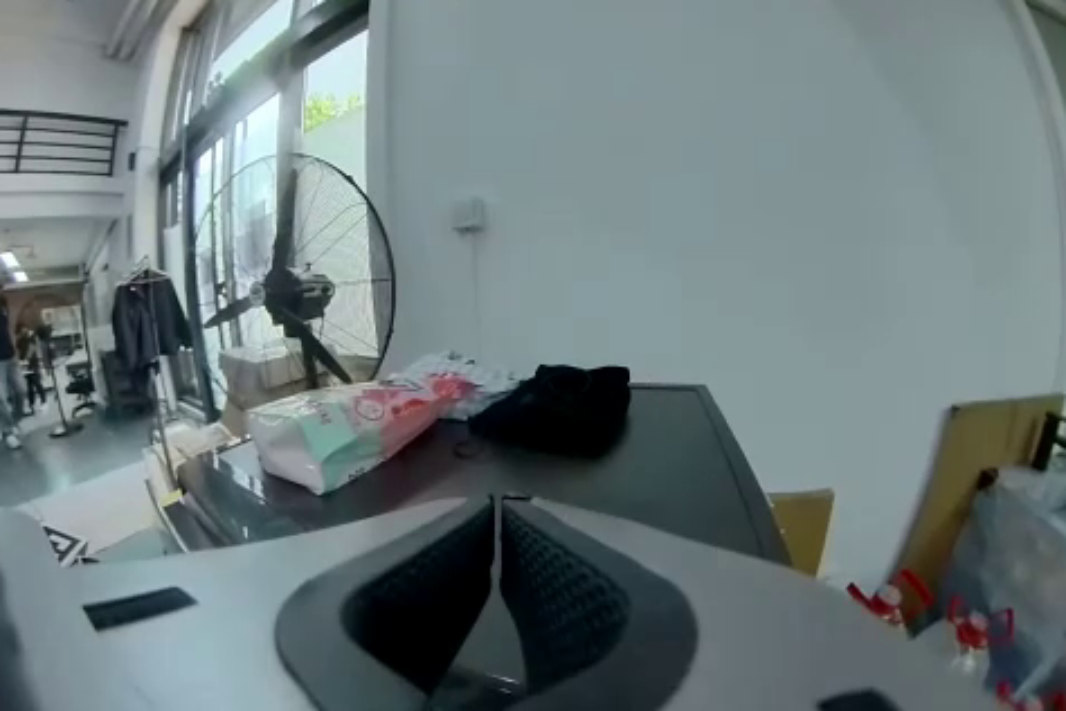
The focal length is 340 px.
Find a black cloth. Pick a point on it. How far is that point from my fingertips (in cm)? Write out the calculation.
Where the fingertips would meet: pixel (482, 486), depth ≈ 10.7 cm
Black cloth: pixel (558, 403), depth ≈ 43.5 cm
Ahead = object depth - fingertip depth = 43.5 - 10.7 = 32.8 cm
Right of the fingertips ≈ 7.9 cm
Down from the fingertips ≈ 4.8 cm
Total distance = √(ahead² + right² + down²) = √(32.8² + 7.9² + 4.8²) = 34.1 cm
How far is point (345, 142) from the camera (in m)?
1.520
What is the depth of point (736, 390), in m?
0.736
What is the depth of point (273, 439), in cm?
30.2
